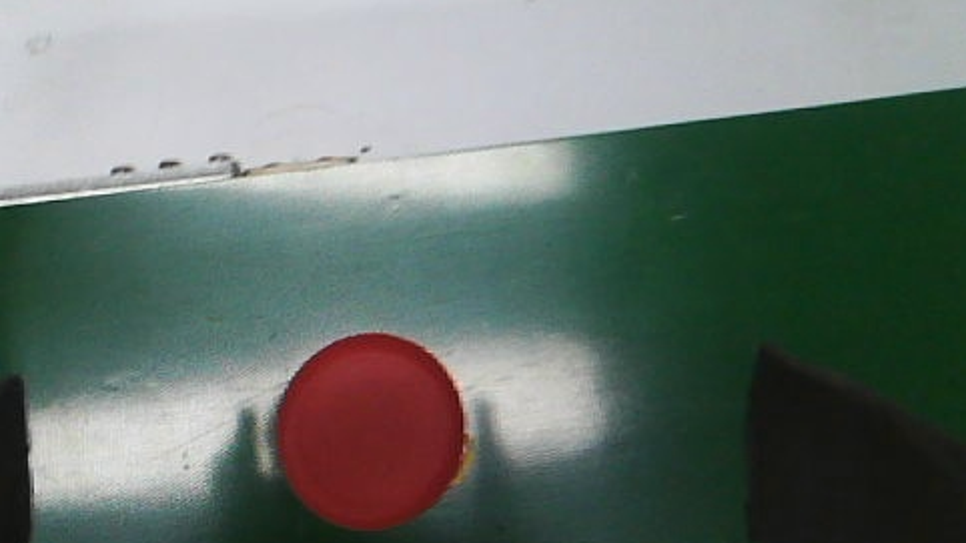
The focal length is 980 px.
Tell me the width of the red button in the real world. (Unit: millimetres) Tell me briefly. Roughly 35 mm.
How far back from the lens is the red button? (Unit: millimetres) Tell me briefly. Around 182 mm.
